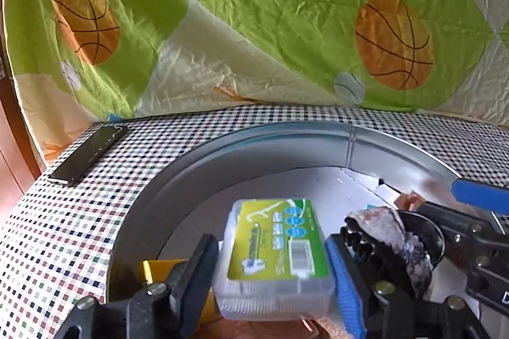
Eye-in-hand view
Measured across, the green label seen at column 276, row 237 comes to 37 mm.
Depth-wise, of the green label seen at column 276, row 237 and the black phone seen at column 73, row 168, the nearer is the green label.
